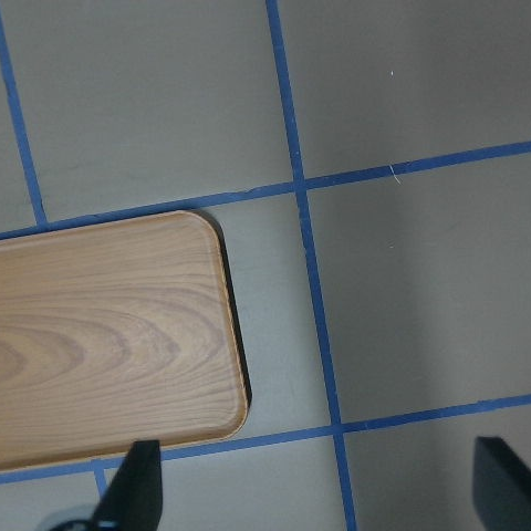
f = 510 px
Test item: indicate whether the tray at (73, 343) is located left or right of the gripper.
left

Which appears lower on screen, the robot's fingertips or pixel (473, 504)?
pixel (473, 504)

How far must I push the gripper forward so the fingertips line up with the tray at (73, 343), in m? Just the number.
0.326

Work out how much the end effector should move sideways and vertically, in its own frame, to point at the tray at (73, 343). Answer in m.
left by 0.205; down by 0.050

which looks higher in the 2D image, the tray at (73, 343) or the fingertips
the tray at (73, 343)

